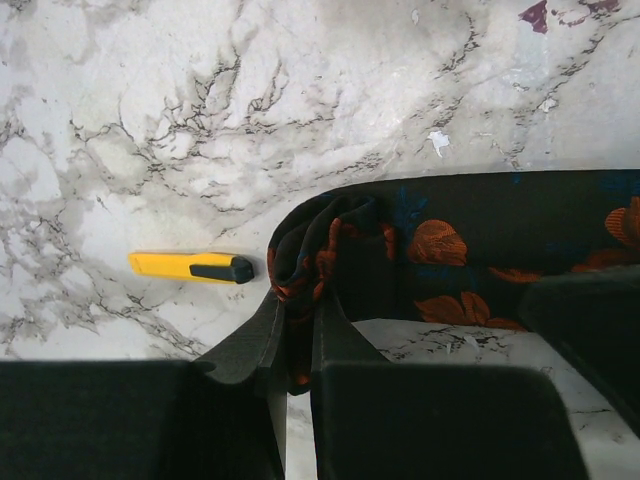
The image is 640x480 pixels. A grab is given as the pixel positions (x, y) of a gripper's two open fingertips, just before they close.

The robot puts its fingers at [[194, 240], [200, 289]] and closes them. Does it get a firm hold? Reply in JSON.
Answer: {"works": true}

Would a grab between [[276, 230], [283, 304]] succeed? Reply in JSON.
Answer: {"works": false, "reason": "misses"}

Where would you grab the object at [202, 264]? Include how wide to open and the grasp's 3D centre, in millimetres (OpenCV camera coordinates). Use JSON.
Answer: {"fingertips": [[181, 233], [192, 296]], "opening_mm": 36, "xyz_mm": [-76, 11, 219]}

